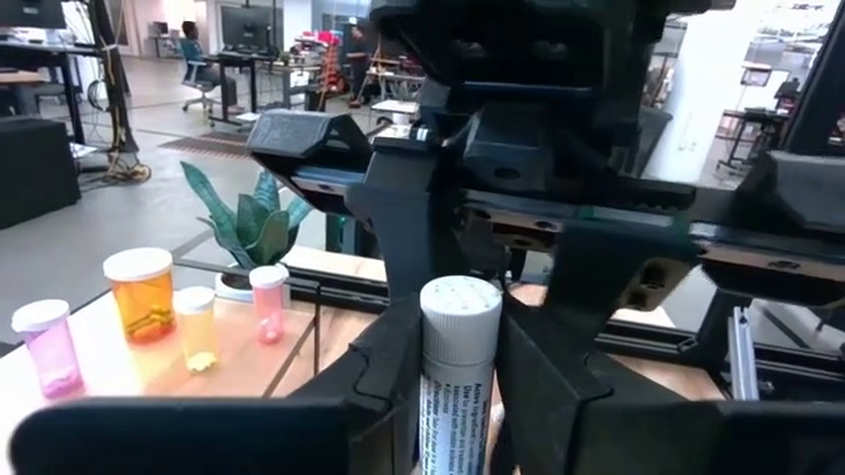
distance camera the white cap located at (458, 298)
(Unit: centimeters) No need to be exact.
9
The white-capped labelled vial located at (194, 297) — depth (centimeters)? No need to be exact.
31
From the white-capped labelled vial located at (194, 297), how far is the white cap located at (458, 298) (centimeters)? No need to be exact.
28
